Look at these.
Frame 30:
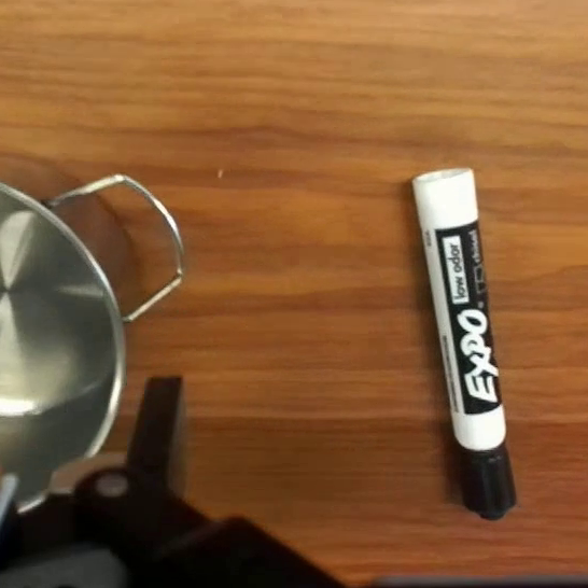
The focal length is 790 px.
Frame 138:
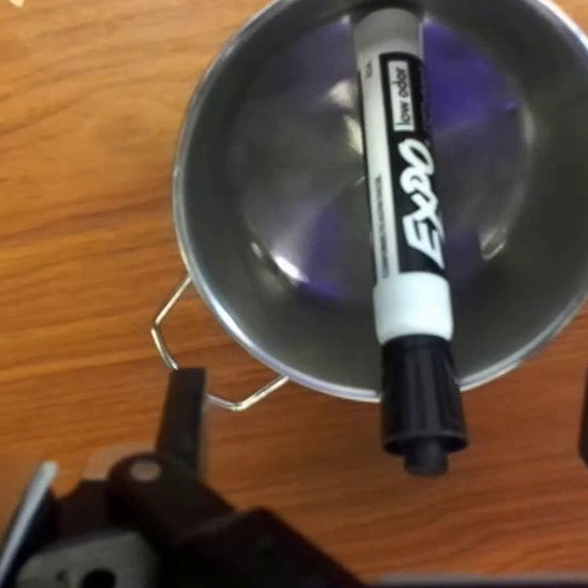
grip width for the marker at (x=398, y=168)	1.5 centimetres.
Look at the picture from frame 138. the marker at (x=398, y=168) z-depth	17.6 centimetres.
